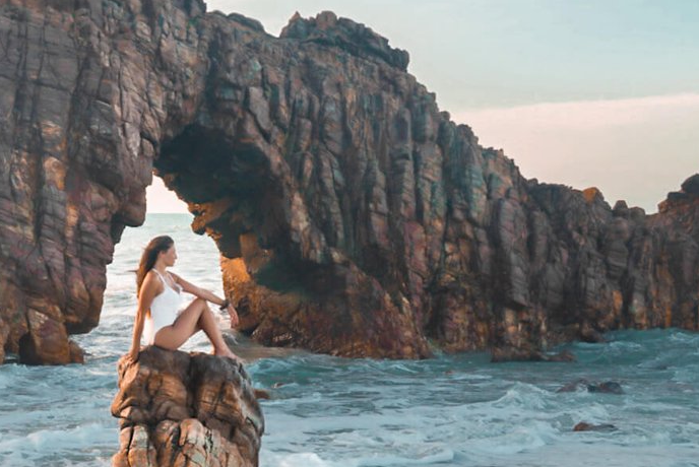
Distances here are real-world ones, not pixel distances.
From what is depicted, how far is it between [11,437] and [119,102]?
53.1 ft

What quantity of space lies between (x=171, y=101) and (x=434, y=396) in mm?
14937

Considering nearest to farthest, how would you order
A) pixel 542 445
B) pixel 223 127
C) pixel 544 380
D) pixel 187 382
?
pixel 187 382
pixel 542 445
pixel 544 380
pixel 223 127

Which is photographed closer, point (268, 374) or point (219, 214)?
point (268, 374)

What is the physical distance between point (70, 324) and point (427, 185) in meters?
17.4

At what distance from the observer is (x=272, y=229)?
3614cm

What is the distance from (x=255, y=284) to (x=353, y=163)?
721 centimetres

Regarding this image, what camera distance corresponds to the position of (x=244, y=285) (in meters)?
39.8

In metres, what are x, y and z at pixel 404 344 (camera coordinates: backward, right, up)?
(-34.35, 2.00, -4.38)

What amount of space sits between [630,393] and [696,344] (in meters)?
12.2

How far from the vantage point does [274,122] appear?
3462cm

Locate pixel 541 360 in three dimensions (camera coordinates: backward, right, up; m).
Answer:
(-33.12, 6.78, -4.68)

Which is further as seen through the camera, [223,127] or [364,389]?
[223,127]

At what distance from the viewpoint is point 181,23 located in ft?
105

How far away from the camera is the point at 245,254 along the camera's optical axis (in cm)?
3930

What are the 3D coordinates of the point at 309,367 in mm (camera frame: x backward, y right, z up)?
(-29688, -1498, -4663)

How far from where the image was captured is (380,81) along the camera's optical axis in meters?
38.9

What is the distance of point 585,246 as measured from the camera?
39.2 meters

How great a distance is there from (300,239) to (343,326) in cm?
401

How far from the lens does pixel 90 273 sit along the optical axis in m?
26.4

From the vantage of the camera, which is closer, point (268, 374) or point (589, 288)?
point (268, 374)

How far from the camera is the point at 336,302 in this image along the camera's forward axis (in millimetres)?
35857

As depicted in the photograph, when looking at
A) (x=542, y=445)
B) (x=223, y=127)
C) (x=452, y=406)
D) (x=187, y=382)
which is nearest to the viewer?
(x=187, y=382)
